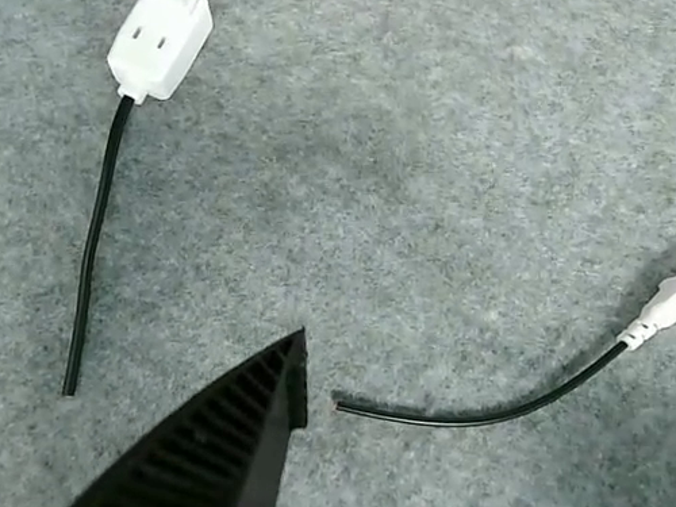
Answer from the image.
* **direct distance the socket @ x=160, y=45–pixel x=210, y=376:** 0.14 m
* **Distance (the loose plug @ x=675, y=303, pixel x=95, y=148):** 0.25 m
* **the loose plug @ x=675, y=303 distance from lens:** 0.25 m
* **more distant of pixel x=219, y=84 / pixel x=210, y=376:** Pixel x=219, y=84
